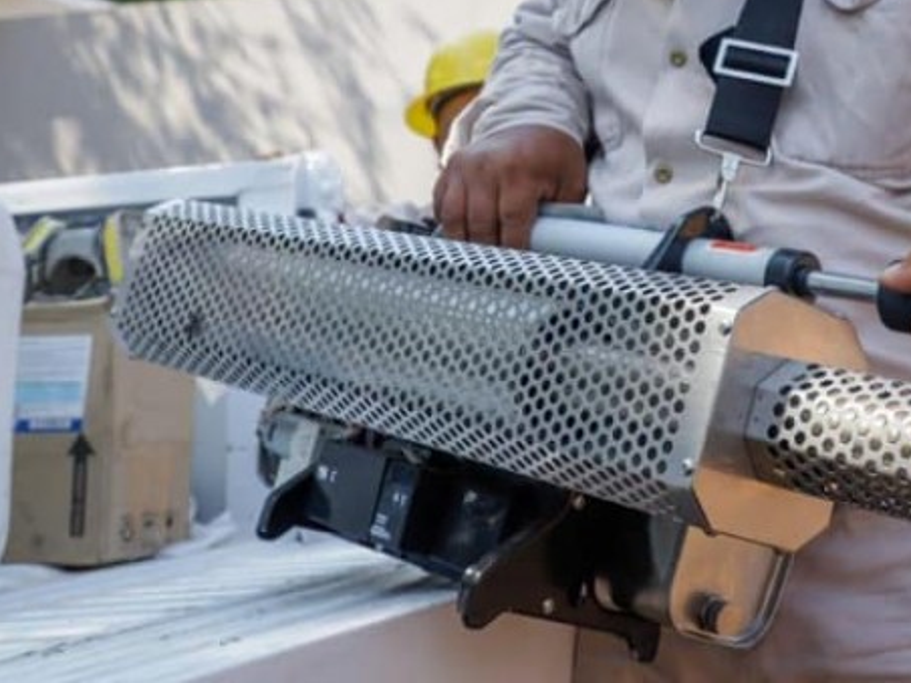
(1) Is the silver metal tube near (x=712, y=405) at less than 2 meters from the camera?
A: No
B: Yes
Solution: B
(2) As seen in the photo, which lies farther from the camera: the point at (x=647, y=35) or the cardboard box?
A: the point at (x=647, y=35)
B: the cardboard box
Solution: B
(3) How far is the point at (x=208, y=303) from me, looking through this camera?
A: 1.9 meters
B: 0.4 meters
C: 0.7 meters
D: 1.2 meters
Solution: A
(4) Which sits in front relative to the camera, the point at (x=652, y=347) or the point at (x=809, y=71)?
A: the point at (x=652, y=347)
B: the point at (x=809, y=71)
Solution: A
